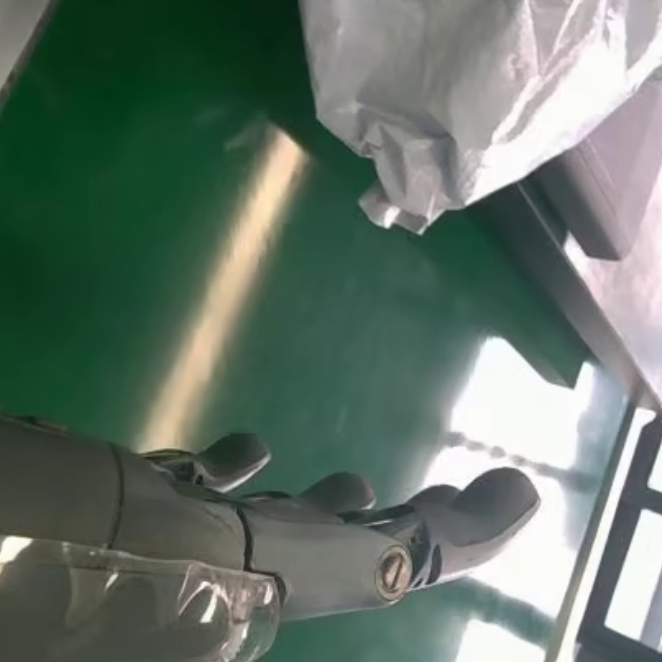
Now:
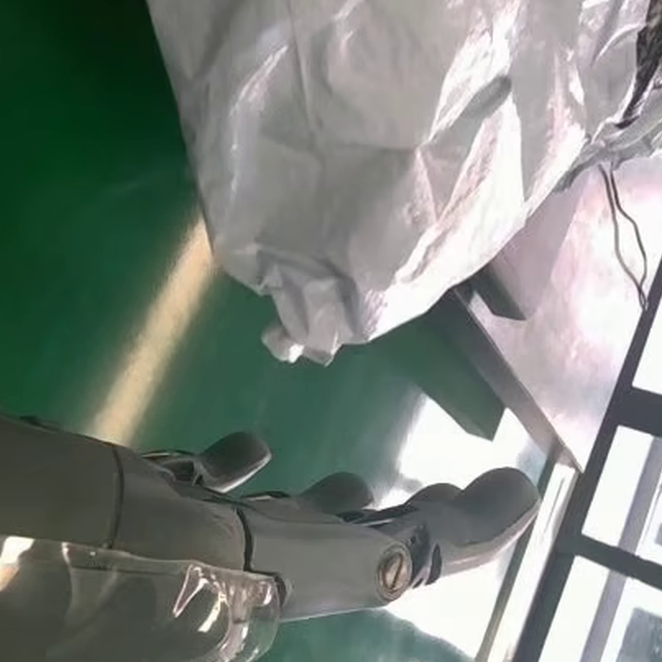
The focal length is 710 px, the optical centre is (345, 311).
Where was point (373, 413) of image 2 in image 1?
[468, 358]
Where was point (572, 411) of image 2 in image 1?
[656, 354]
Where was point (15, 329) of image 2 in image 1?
[154, 277]
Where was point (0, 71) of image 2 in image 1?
[135, 28]
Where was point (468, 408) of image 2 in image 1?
[550, 353]
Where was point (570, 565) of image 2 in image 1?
[637, 518]
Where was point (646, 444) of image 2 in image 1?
out of view
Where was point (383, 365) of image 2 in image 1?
[476, 310]
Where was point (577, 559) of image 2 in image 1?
[644, 511]
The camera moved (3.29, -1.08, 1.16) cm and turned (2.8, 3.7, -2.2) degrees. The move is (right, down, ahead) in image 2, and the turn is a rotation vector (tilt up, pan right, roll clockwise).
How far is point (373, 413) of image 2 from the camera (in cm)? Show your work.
Same point in image 1: (468, 358)
Lens distortion: small
Corrected for the turn = (468, 358) rotated by (-2.8, -3.7, 2.2) degrees = (419, 396)
Disparity in x = 419 − 373 = 46 px
Pixels from centre = 419 − 345 = 74 px
Depth = (focal length × move right − pixels from centre × move ahead) ÷ disparity = (710 × 3.29 − 74 × 1.16) ÷ 46 = (2335.9 − 85.84) ÷ 46 = 2250.06 ÷ 46 = 48.9 cm
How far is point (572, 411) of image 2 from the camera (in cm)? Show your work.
Same point in image 1: (656, 354)
Lens distortion: small
Corrected for the turn = (656, 354) rotated by (-2.8, -3.7, 2.2) degrees = (602, 398)
Disparity in x = 602 − 572 = 30 px
Pixels from centre = 602 − 345 = 257 px
Depth = (focal length × move right − pixels from centre × move ahead) ÷ disparity = (710 × 3.29 − 257 × 1.16) ÷ 30 = (2335.9 − 298.12) ÷ 30 = 2037.78 ÷ 30 = 67.9 cm
